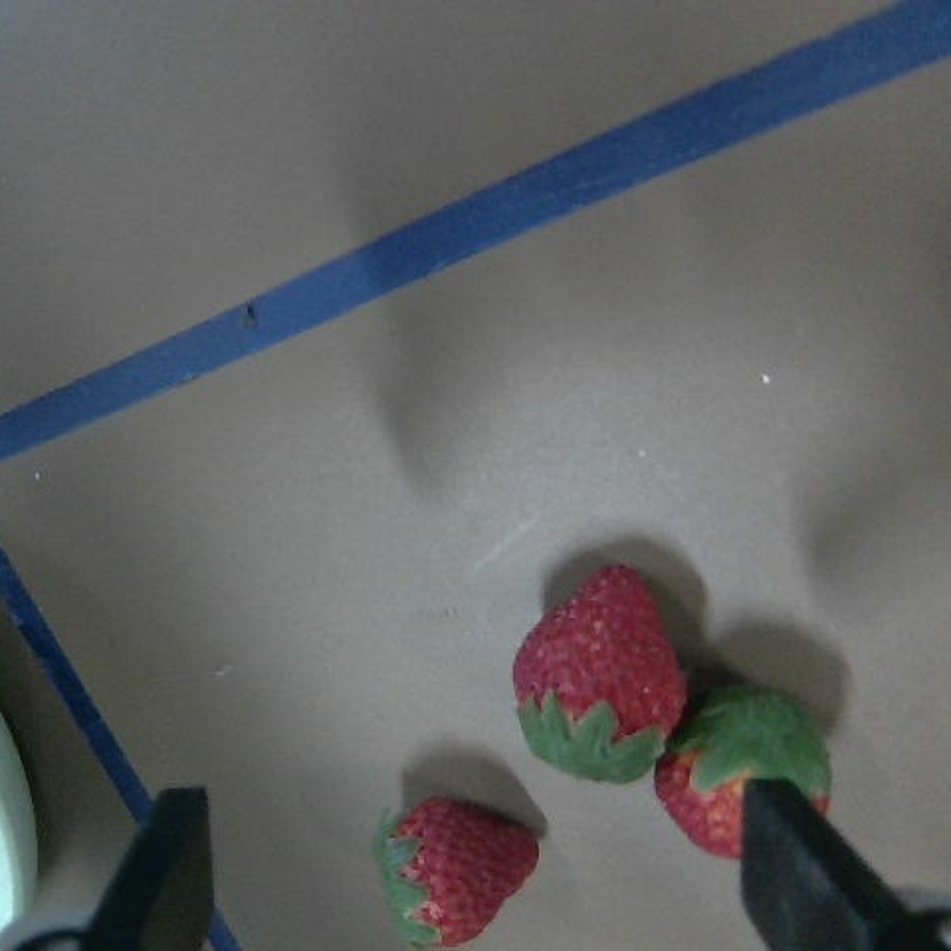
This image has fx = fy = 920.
### Depth of the strawberry at (x=599, y=682) from the viewer? Tell me briefly.
Roughly 16.4 centimeters from the viewpoint.

### What lateral correction lines the TCP up with the strawberry at (x=599, y=682)? Tell me briefly.
About 2.3 centimeters right, I think.

### In the eye-in-hand camera, how far vertically is the strawberry at (x=599, y=682) from the gripper's approach line? Answer in a sentence.
You need 2.1 centimeters up.

